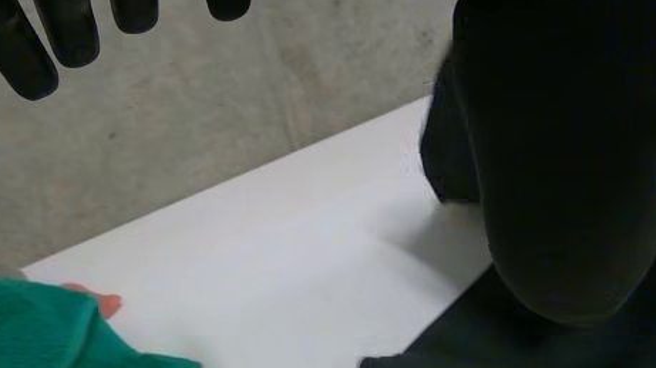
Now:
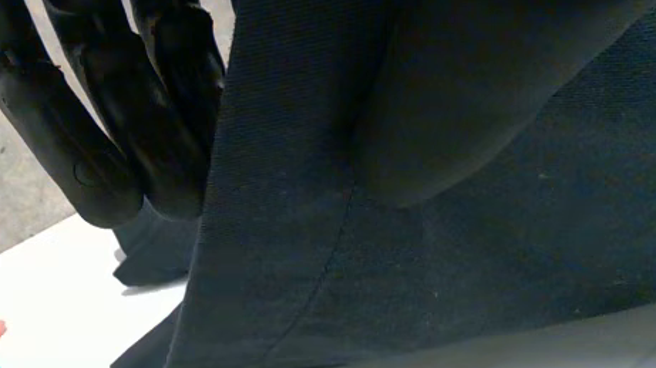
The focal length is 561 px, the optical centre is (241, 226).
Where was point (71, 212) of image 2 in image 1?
[171, 201]
